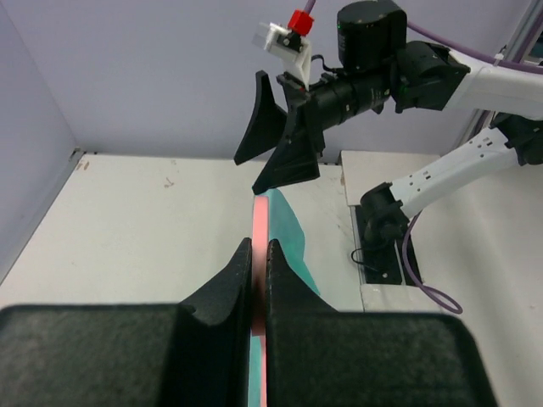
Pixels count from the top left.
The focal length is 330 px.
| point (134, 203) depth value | 782 millimeters |
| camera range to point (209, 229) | 738 millimeters |
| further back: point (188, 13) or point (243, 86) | point (243, 86) |
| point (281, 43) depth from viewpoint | 335 millimeters |
